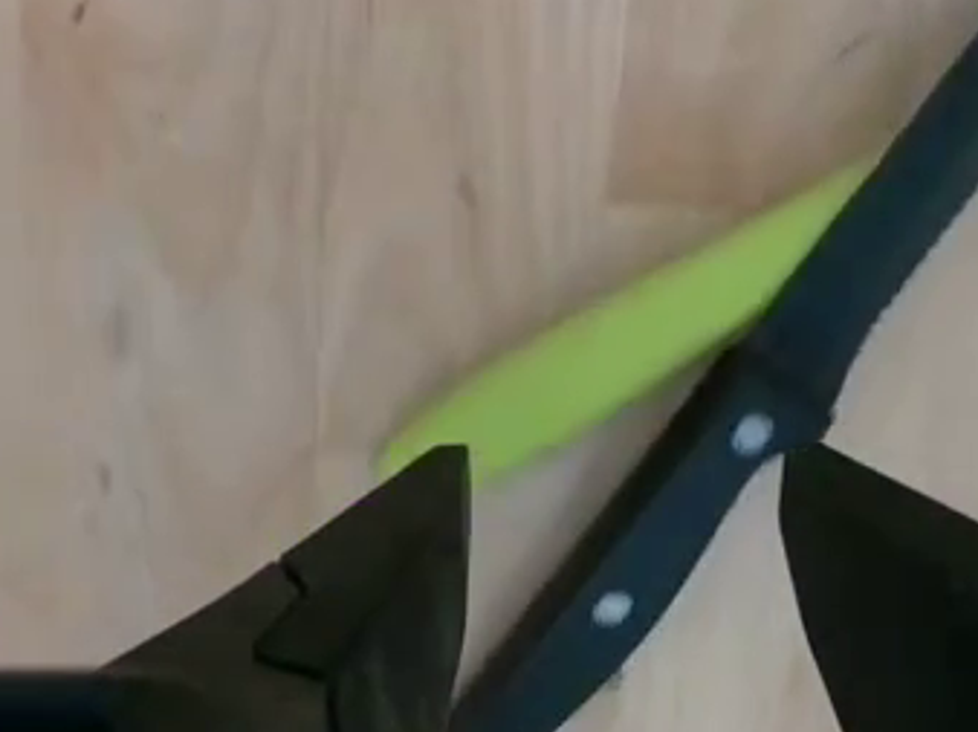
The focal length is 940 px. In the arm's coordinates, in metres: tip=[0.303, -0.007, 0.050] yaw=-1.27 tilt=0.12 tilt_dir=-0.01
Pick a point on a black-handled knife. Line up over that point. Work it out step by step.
Black-handled knife: pixel (675, 530)
Going straight down, the gripper lands at: (588, 373)
Gap right in the image: about 0.015 m
Gap up in the image: about -0.027 m
Image right, in the arm's axes = (cos(yaw), sin(yaw)) = (cos(-1.27), sin(-1.27)) = (0.296, -0.955)
Image up, in the arm's axes = (-sin(yaw), cos(yaw)) = (0.955, 0.296)
Move = gap right * image right + gap up * image up = 0.015 * (0.296, -0.955) + (-0.027) * (0.955, 0.296) = (-0.021, -0.022) m
Target = tip + move = (0.303, -0.007) + (-0.021, -0.022) = (0.282, -0.029) m
Length of the move = sqrt((-0.021)^2 + (-0.022)^2) = 0.030 m
Already lined up (within 0.02 m)? 0.030 >= 0.02, so no
